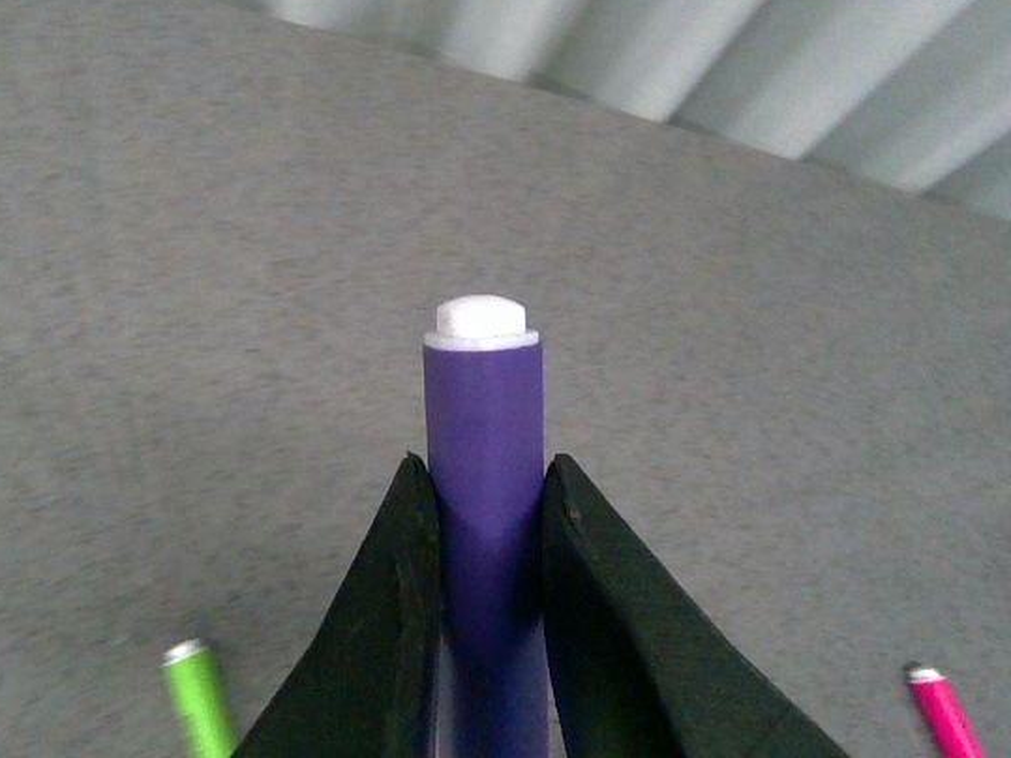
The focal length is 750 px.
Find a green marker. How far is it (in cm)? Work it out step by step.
Position in the image: (192, 672)
Edge pixels: (176, 707), (221, 695)
Size in the image = √((221 - 176)² + (707 - 695)²) = 47 px
Real size ≈ 1.7 cm
Distance from the camera = focal length × real size / size in the image = 750 × 1.7 / 47 = 27.1 cm
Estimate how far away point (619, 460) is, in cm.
40.5
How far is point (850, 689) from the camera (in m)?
0.373
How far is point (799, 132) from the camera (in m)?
0.554
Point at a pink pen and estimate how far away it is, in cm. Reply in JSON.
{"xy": [933, 693], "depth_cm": 37.9}
